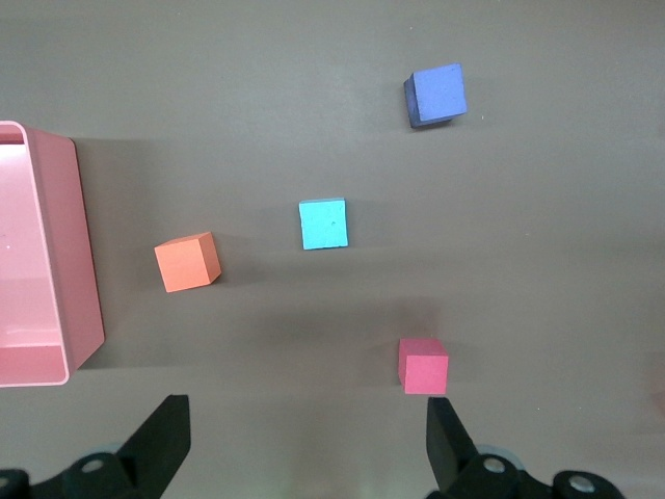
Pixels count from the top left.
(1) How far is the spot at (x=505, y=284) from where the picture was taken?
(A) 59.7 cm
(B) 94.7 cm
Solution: (A)
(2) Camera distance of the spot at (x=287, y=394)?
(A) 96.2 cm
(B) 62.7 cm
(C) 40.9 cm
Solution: (B)
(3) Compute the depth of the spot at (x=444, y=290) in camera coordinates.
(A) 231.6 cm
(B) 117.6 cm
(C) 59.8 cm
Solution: (C)
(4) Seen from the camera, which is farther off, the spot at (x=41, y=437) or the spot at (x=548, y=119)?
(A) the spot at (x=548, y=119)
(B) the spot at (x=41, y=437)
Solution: (B)
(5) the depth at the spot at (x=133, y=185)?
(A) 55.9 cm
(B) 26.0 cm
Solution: (A)
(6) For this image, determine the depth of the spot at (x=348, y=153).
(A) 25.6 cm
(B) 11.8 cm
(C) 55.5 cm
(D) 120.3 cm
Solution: (C)
